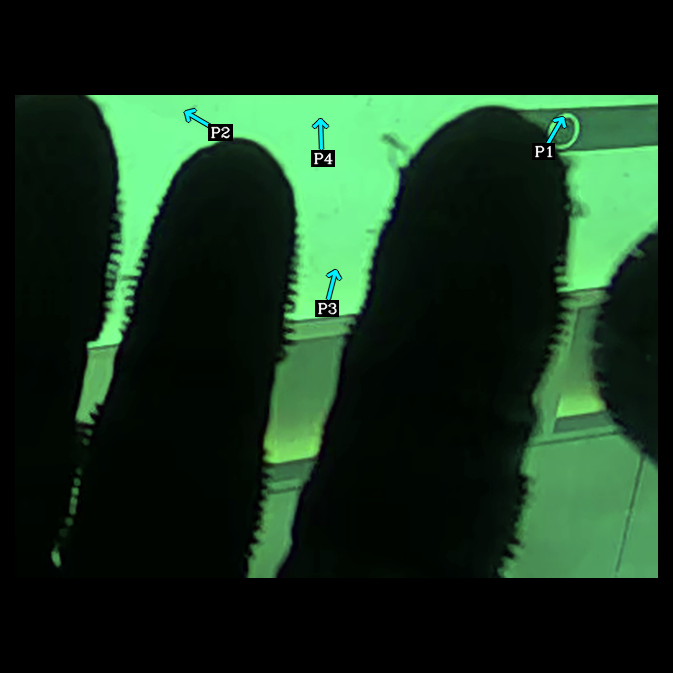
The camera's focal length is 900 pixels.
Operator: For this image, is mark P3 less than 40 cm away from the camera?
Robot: no
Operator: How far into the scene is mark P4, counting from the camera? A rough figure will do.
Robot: about 66 cm
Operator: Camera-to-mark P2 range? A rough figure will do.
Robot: about 59 cm
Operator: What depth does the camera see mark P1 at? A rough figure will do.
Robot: about 79 cm
